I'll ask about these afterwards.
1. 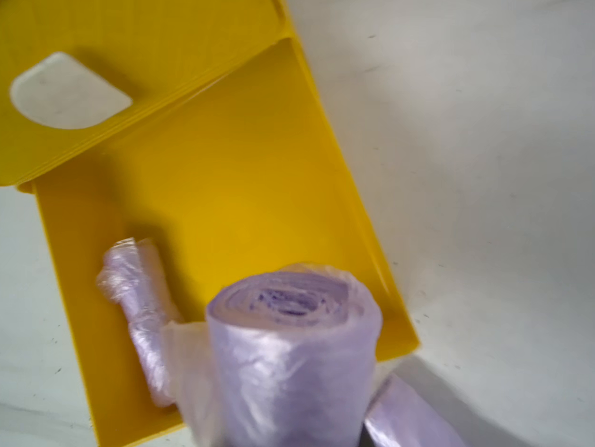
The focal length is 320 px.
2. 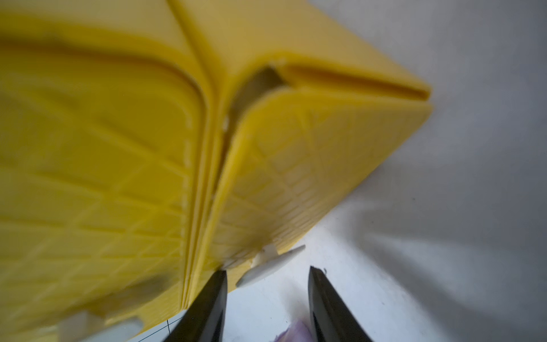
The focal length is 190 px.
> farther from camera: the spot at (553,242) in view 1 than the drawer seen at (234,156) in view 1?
No.
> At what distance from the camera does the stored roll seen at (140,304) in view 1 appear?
Approximately 8.2 in.
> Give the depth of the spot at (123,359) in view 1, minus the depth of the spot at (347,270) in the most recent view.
4.2 in.
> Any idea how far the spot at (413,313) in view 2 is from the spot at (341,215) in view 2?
Approximately 1.8 in.
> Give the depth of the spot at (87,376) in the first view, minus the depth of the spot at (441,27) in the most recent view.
5.0 in.
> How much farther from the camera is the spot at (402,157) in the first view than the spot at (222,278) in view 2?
4.7 in.
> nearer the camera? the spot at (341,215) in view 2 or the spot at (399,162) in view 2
The spot at (399,162) in view 2.
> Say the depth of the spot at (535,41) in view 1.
Approximately 7.6 in.
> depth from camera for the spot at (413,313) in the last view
Approximately 3.2 in.
